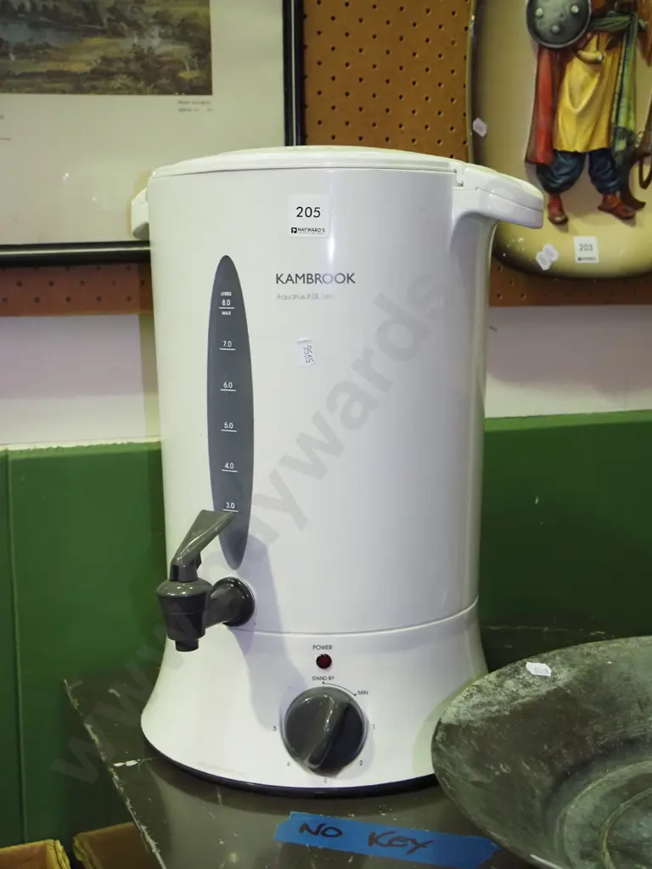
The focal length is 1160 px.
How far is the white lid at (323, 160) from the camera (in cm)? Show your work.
Opposite edges: (156, 170), (542, 207)
Actual span ~ 27.7 cm
Apparent span = sqrt((542 - 156)**2 + (207 - 170)**2) = 388 px
Distance from the camera = focal length * actual span / apparent span = 1160 * 27.7 / 388 = 82.8 cm
